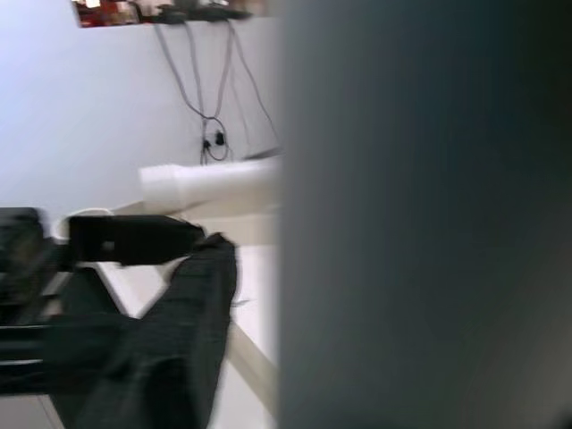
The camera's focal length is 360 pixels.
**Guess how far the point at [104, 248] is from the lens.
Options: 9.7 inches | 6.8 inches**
6.8 inches

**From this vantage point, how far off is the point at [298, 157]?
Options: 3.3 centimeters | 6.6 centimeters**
6.6 centimeters

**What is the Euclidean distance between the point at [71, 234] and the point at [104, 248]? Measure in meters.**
0.016 meters.

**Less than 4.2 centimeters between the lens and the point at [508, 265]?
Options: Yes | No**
No

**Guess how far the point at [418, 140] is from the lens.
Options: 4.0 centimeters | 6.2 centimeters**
6.2 centimeters

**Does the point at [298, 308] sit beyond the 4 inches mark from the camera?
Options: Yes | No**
No

